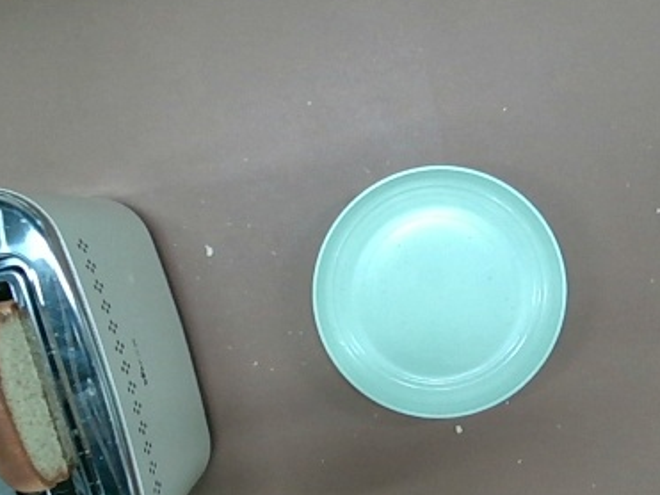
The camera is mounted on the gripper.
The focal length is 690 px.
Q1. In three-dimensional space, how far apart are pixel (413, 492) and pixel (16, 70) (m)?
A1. 0.481 meters

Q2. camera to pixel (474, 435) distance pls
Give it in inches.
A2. 22.2 inches

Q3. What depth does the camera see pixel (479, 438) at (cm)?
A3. 56.5 centimeters

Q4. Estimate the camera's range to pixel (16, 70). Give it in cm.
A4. 58.4 centimeters

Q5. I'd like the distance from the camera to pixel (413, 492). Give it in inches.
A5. 22.5 inches

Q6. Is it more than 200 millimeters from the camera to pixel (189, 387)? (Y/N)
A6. Y

